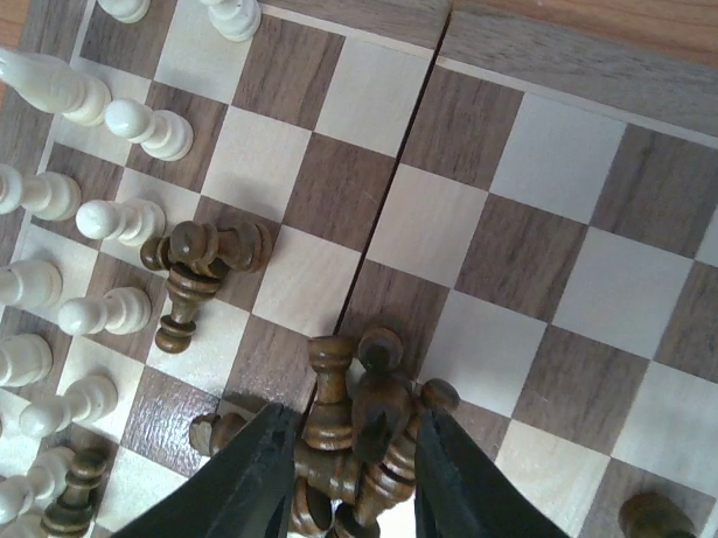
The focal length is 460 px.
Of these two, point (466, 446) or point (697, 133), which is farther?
point (697, 133)

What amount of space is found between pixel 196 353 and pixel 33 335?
62 millimetres

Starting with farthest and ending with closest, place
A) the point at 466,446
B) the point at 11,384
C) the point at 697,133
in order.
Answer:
the point at 11,384
the point at 697,133
the point at 466,446

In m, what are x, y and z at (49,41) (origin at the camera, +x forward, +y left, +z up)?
(0.158, 0.109, 0.080)

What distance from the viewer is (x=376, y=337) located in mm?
117

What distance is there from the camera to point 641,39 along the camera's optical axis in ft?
0.496

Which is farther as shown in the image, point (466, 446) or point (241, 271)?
point (241, 271)

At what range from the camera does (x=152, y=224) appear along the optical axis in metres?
0.146

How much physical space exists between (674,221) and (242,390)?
0.139 meters

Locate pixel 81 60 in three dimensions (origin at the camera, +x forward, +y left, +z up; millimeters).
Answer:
(156, 97, 73)

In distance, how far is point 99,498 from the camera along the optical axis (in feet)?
0.523

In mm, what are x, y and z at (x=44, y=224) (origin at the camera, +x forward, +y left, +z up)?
(160, 112, 16)

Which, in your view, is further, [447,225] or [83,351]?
[83,351]

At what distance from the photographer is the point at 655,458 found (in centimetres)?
13.1

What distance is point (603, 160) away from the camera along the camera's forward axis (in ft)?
0.429

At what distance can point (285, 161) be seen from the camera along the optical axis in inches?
5.71

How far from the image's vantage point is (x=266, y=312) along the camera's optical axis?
0.484 feet

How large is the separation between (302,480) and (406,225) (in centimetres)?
8.2

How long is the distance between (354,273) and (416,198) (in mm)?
30

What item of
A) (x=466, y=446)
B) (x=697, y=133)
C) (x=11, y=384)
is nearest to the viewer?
(x=466, y=446)

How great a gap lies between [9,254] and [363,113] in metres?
0.137

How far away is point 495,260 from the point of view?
0.136 m

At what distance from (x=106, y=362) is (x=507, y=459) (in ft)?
0.448
